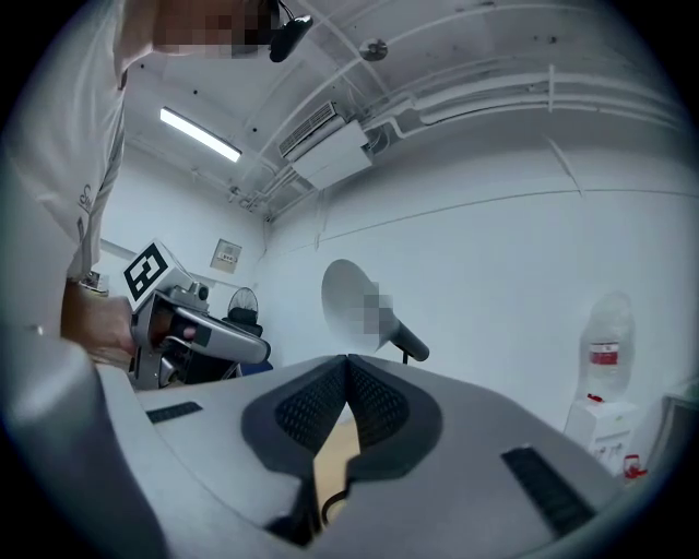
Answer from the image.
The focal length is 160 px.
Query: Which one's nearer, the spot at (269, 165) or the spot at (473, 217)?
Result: the spot at (473, 217)
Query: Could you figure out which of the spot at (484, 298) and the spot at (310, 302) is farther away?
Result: the spot at (310, 302)
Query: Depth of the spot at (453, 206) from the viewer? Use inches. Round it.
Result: roughly 44in
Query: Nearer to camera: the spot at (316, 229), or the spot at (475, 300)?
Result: the spot at (475, 300)
